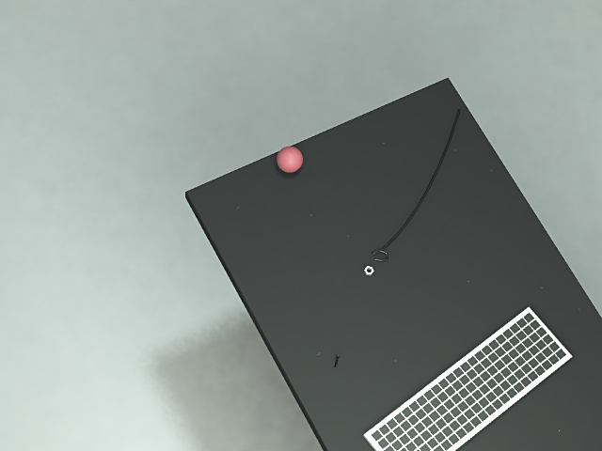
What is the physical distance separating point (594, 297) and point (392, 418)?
1234 mm

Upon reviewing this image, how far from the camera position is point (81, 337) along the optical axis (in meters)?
3.50

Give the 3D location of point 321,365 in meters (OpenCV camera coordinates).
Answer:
(0.039, 0.273, 2.683)

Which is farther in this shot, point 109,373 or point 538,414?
point 109,373

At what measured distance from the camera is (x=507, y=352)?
2719 millimetres

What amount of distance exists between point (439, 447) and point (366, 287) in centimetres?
35.5

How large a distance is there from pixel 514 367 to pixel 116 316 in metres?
1.22

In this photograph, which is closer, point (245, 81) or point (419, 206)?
point (419, 206)

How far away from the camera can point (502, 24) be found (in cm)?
401.6

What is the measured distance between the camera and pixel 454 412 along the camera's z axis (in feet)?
8.71

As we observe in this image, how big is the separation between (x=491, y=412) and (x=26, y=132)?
1.65 metres

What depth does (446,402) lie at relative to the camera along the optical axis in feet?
8.73

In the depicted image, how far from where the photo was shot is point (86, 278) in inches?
140.55

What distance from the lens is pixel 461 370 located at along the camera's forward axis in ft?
8.83

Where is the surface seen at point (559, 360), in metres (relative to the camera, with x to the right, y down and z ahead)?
(0.509, 0.266, 2.720)

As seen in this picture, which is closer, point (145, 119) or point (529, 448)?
point (529, 448)

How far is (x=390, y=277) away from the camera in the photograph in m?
2.77
